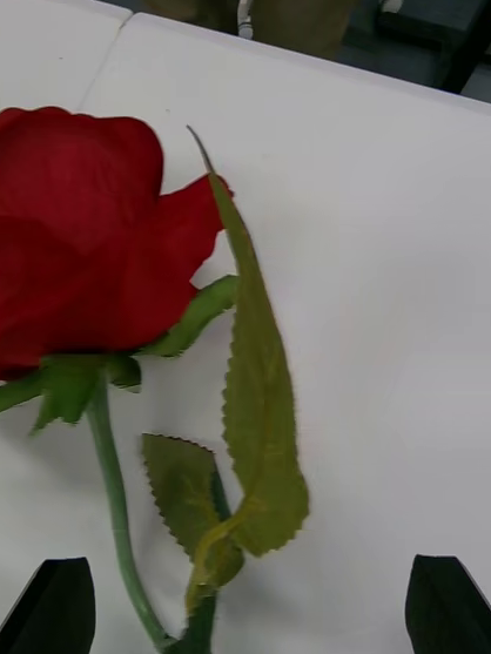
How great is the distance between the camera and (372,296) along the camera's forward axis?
0.558ft

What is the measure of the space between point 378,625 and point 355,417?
62 millimetres

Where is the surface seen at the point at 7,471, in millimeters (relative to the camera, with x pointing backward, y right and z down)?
(-140, -74, 45)

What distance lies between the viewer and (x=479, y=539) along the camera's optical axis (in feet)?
0.472

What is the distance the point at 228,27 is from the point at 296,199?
0.768 metres

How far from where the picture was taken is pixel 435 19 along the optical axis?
1271mm

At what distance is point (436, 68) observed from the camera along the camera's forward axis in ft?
4.087

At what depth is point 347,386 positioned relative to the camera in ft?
0.518

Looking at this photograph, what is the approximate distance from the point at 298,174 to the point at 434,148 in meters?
0.060

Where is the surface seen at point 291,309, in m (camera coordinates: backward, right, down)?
(-0.166, 0.017, -0.006)

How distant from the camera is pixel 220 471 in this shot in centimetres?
14.5

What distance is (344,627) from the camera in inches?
5.22

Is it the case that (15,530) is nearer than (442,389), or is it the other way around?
(15,530)

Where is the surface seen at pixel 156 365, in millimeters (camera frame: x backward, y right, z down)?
(-155, -30, 13)

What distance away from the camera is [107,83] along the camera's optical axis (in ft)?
0.638

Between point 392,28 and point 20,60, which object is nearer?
point 20,60

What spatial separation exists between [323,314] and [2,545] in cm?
12.6

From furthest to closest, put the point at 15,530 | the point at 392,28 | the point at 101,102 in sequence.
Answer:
the point at 392,28
the point at 101,102
the point at 15,530

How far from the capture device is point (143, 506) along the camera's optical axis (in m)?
0.140

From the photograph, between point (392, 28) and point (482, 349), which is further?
point (392, 28)

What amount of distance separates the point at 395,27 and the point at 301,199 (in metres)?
1.346

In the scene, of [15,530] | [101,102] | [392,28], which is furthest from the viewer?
[392,28]

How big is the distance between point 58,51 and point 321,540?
21.9cm
